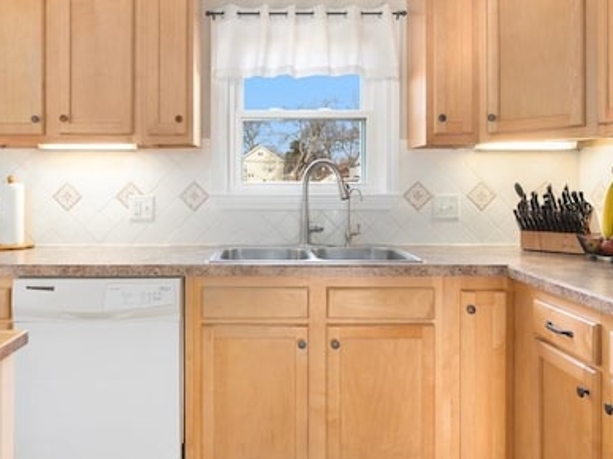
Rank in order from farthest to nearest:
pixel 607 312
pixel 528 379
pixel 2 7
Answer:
1. pixel 2 7
2. pixel 528 379
3. pixel 607 312

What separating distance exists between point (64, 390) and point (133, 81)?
130 cm

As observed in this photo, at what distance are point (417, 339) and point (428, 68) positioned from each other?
117cm

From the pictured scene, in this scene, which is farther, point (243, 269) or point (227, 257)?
point (227, 257)

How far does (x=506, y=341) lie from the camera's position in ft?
7.20

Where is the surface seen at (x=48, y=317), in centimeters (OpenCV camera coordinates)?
(-97, 33, 217)

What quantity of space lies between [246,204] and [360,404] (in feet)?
3.66

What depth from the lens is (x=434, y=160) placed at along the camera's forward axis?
2.83 m

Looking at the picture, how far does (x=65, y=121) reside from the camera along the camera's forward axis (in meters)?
2.47

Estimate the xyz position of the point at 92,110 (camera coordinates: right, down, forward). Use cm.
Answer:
(-94, -53, 247)

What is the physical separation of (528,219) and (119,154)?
1.97 m

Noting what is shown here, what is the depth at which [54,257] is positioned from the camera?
7.92 ft

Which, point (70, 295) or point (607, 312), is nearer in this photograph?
point (607, 312)

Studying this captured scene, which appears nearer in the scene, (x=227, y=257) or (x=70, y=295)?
(x=70, y=295)

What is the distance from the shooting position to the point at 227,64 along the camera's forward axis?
2.74 meters

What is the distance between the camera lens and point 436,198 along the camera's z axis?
9.29 feet

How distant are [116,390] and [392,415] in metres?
1.05

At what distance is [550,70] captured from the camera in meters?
2.23

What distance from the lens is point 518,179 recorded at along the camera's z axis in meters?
2.81

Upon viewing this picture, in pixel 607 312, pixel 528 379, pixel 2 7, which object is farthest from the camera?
pixel 2 7

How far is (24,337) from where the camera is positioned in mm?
1183

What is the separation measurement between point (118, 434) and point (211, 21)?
191cm

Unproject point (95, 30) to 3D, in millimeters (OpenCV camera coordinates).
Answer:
(-921, -871, 2448)
